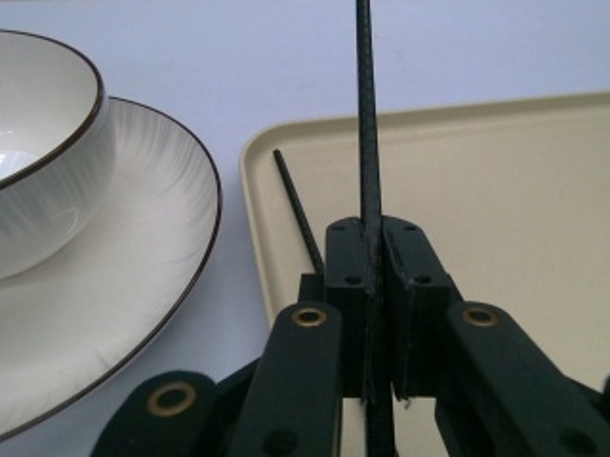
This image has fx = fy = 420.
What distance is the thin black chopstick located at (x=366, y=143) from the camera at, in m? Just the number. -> 0.113
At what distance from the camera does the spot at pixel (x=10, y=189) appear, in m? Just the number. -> 0.125
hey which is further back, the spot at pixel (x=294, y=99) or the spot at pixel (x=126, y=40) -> spot at pixel (x=126, y=40)
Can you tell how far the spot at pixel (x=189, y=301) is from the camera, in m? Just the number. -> 0.181
